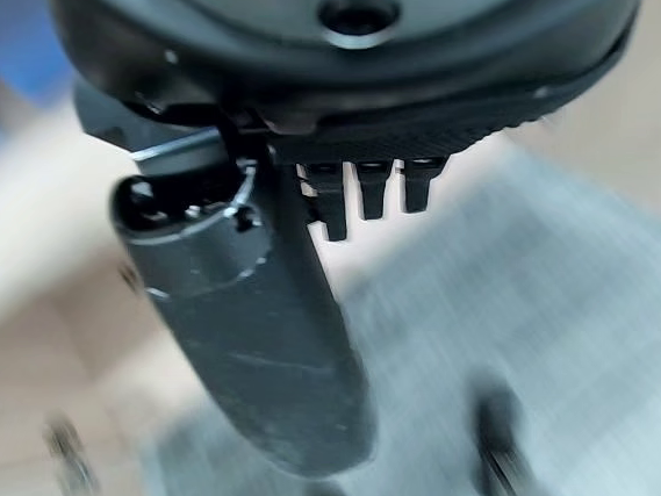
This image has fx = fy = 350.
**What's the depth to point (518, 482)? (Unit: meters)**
Point (518, 482) sits about 0.489 m away.

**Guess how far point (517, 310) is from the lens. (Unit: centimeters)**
Looks like 55.9 cm.

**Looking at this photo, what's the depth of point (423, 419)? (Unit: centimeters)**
54.6 cm, roughly.

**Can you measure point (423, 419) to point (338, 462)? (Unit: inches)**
Looks like 19.6 in.

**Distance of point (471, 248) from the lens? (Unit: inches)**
Looks like 23.9 in.

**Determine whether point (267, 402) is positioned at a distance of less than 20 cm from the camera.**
Yes.

